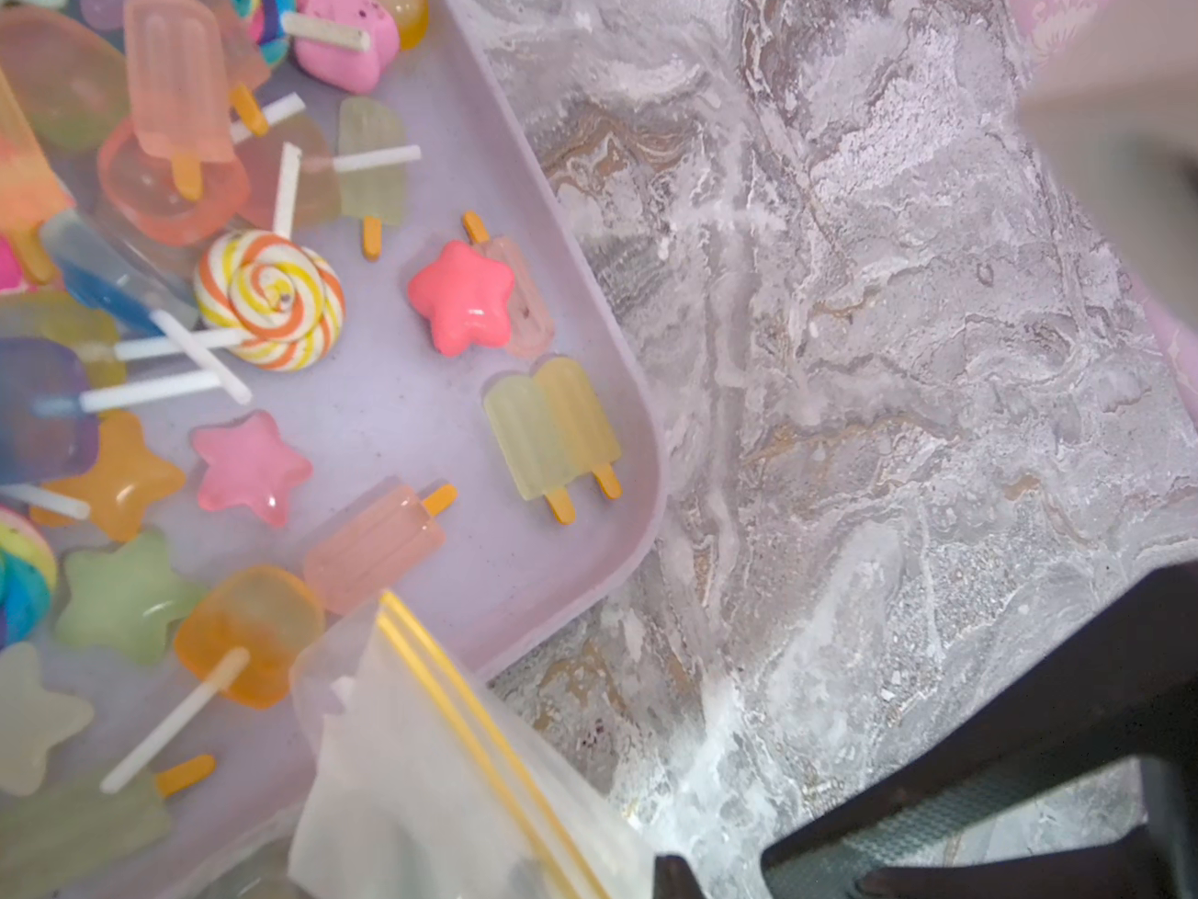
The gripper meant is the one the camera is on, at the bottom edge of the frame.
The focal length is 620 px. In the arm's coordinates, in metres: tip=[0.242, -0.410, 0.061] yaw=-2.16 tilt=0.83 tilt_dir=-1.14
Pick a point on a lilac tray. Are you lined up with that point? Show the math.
Lilac tray: at (378, 413)
Going straight down, the gripper lands at: (494, 825)
Offset right in the picture ≈ -0.031 m
Offset up in the picture ≈ 0.083 m
Picture right, in the arm's axes = (cos(yaw), sin(yaw)) = (cos(-2.16), sin(-2.16)) = (-0.556, -0.831)
Picture up, in the arm's axes = (-sin(yaw), cos(yaw)) = (0.831, -0.556)
Move = offset right × picture right + offset up × picture up = -0.031 × (-0.556, -0.831) + 0.083 × (0.831, -0.556) = (0.086, -0.020) m
Goal = tip + move = (0.242, -0.410) + (0.086, -0.020) = (0.328, -0.430) m
Distance to move = √(0.086² + (-0.020)²) = 0.088 m
Lined up (within 0.02 m)? 0.088 ≥ 0.02, so no
